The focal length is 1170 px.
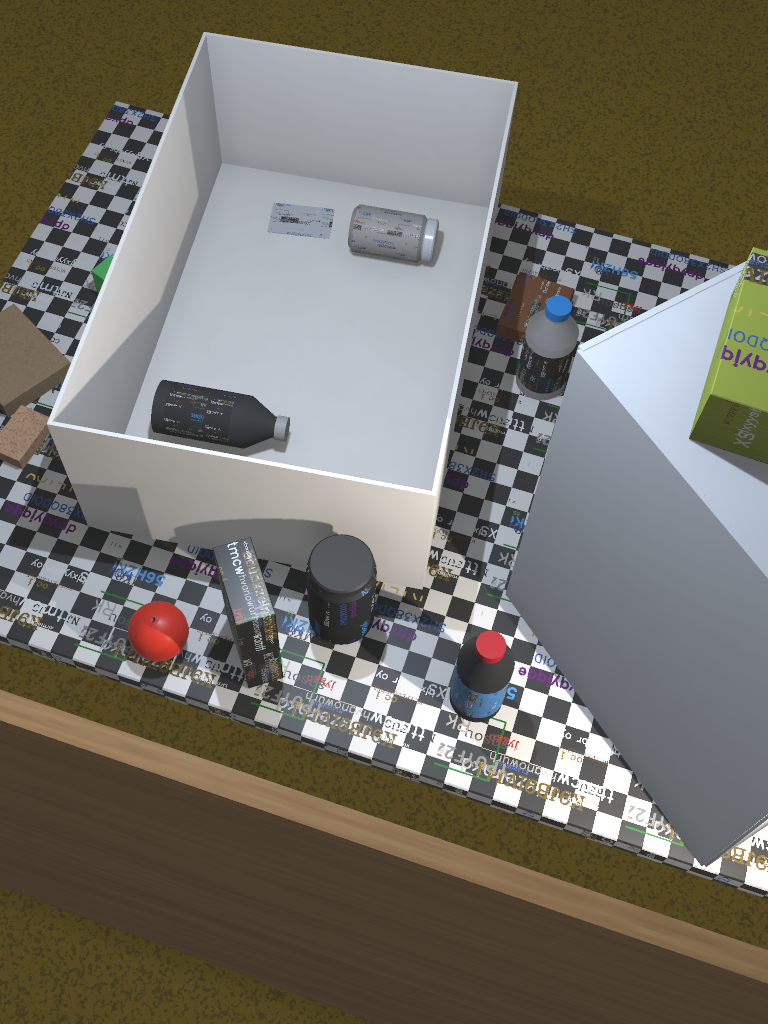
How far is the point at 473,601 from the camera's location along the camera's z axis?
4.399ft

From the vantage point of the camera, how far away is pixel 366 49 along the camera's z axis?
2730mm

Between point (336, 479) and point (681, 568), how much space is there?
36.8 centimetres

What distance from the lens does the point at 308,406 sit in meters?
1.46

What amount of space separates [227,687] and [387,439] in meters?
0.37

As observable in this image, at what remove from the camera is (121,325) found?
1.34 metres

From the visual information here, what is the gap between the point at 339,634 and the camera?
50.30 inches

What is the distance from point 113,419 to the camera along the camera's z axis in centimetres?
137.7

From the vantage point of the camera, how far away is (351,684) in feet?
4.23

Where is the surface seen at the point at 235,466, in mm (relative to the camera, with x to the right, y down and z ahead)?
(-150, -46, 1180)

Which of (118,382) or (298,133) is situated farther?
(298,133)

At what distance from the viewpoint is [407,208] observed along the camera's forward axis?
162.3 cm

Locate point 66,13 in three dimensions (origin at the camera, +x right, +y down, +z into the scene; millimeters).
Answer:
(-751, -1179, 2758)

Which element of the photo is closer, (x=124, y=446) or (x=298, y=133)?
(x=124, y=446)

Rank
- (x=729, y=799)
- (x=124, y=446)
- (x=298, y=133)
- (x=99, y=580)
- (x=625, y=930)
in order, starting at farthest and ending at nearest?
1. (x=298, y=133)
2. (x=99, y=580)
3. (x=124, y=446)
4. (x=729, y=799)
5. (x=625, y=930)

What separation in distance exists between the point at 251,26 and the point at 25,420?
1698mm

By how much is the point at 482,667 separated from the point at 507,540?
25.1cm
